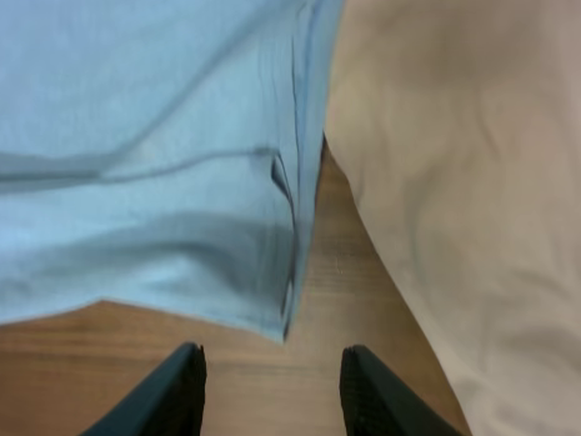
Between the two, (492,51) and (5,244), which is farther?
(5,244)

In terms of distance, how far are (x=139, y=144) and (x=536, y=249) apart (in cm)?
20.3

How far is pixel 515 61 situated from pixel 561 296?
0.349 ft

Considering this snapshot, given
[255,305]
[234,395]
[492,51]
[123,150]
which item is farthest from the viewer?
[234,395]

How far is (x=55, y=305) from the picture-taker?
0.864ft

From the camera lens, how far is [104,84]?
0.209 meters

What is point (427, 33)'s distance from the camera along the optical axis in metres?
0.183

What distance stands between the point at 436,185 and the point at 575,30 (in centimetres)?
8.3

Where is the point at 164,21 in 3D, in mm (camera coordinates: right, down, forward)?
(-62, -96, 195)

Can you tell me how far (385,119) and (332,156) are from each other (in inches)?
1.22

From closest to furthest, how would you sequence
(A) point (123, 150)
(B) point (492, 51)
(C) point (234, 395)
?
1. (B) point (492, 51)
2. (A) point (123, 150)
3. (C) point (234, 395)

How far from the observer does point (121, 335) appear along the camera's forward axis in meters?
0.266

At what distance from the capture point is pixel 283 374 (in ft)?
0.847

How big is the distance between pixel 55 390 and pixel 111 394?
4.7 cm

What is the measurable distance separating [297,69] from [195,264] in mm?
122

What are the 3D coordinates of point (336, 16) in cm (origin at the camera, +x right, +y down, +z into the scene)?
(2.1, -9.2, 18.5)

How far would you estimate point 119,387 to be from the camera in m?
0.283

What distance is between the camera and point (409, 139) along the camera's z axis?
0.654 ft

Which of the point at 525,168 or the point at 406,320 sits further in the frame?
the point at 406,320

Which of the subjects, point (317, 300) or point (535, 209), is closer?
point (535, 209)

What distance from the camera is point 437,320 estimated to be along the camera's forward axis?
0.204 metres

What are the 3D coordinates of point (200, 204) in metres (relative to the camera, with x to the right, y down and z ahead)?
(-0.051, -0.008, 0.226)

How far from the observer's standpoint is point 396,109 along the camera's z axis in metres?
0.195
